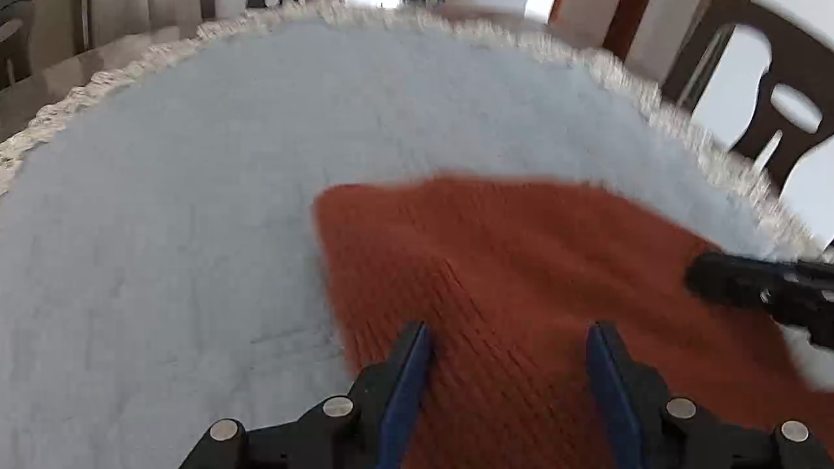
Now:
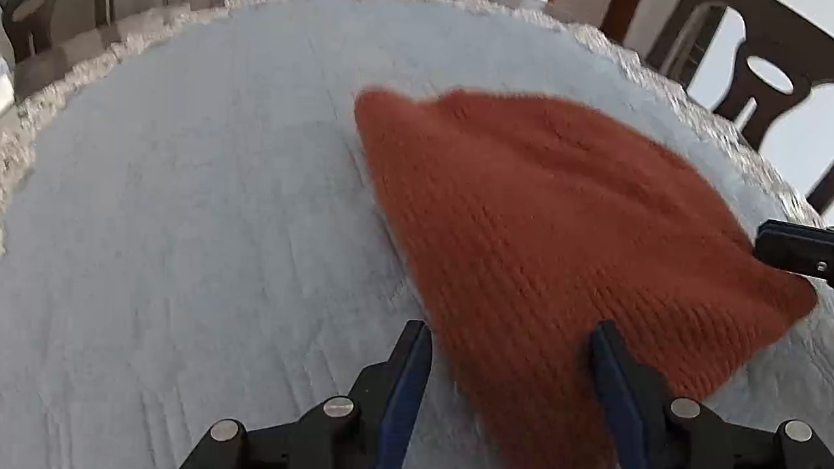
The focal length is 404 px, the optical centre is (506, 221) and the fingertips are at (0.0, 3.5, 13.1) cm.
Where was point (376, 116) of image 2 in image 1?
[339, 222]
